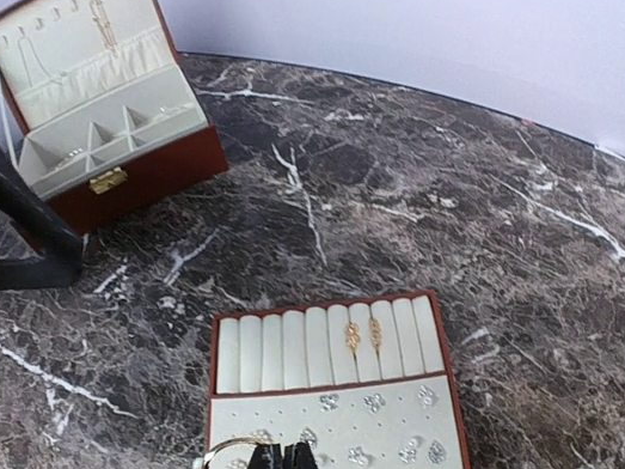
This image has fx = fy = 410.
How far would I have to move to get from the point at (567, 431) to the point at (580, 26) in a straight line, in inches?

The distance separating the point at (567, 431) and the point at (580, 26) is roughly 15.1 inches.

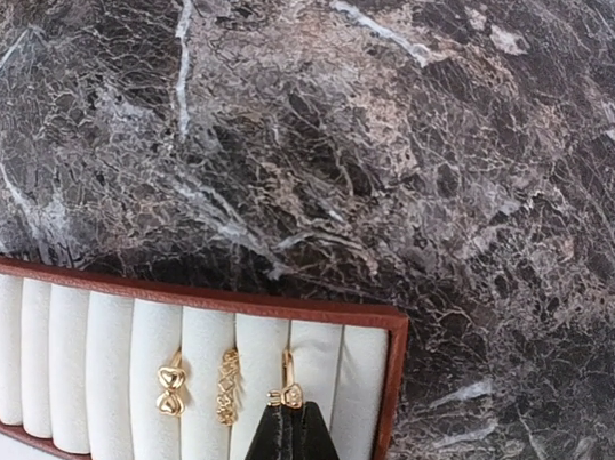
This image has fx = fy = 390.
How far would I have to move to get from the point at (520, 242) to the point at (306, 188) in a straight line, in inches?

The distance separating the point at (520, 242) and the point at (306, 188) is roughly 3.0 inches.

